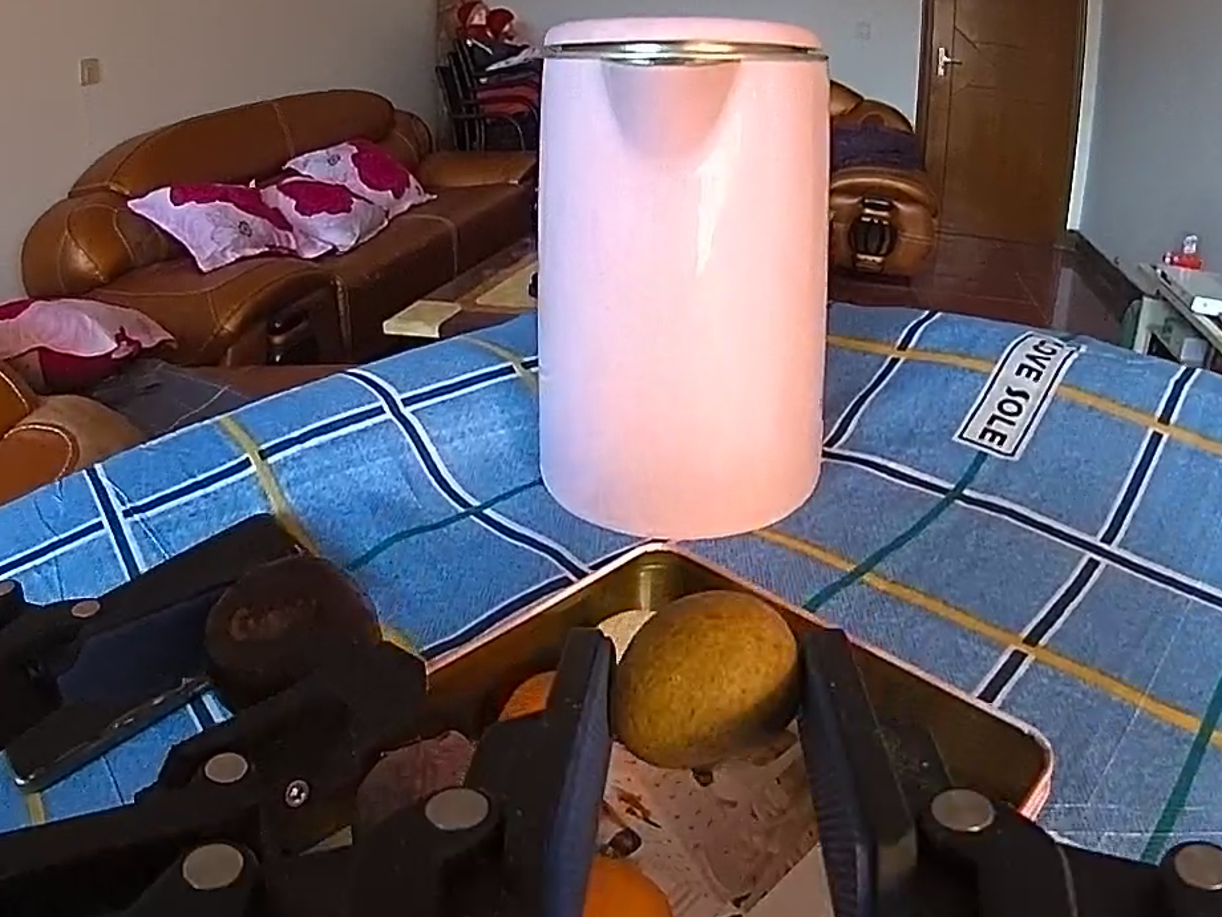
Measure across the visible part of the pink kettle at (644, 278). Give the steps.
Physical size ≈ 12.1 cm
Opposite edges: (539, 277), (826, 280)
Size in pixels = sqrt((826 - 539)^2 + (280 - 277)^2) = 287 px
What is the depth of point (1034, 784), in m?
0.18
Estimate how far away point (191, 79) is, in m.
2.34
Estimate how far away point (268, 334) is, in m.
1.80
